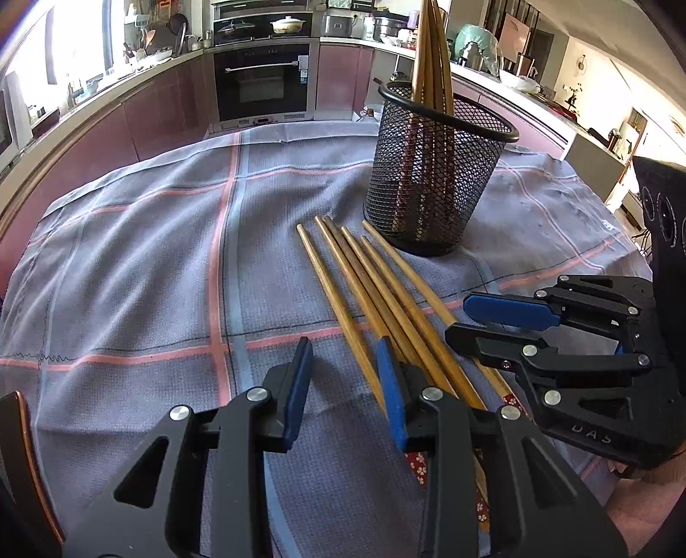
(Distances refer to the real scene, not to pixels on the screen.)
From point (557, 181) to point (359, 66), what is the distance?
2.135m

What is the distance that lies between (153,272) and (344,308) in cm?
12.7

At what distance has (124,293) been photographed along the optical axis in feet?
0.419

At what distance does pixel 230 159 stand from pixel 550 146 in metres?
0.820

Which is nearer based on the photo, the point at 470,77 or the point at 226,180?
the point at 226,180

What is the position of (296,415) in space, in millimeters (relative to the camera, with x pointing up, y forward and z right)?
(-46, 78, -16)

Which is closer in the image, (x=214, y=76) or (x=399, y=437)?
(x=399, y=437)

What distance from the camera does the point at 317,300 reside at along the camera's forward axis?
0.147m

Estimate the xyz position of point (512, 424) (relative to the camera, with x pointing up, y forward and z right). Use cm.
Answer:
(-4.2, 5.5, 4.8)

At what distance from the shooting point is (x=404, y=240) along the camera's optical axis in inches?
6.90

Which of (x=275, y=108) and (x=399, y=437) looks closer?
(x=399, y=437)

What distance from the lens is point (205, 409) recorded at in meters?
0.102

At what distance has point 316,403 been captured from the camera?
0.375 feet

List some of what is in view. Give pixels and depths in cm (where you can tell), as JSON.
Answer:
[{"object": "built-in oven", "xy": [262, 82], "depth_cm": 163.9}, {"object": "black mesh holder", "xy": [433, 172]}, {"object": "grey cloth", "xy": [150, 258], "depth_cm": 14.5}]

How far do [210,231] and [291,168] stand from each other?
0.322 feet

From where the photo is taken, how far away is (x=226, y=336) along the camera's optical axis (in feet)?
0.412

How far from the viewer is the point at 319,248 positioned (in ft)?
0.560

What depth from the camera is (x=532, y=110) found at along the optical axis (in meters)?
0.527
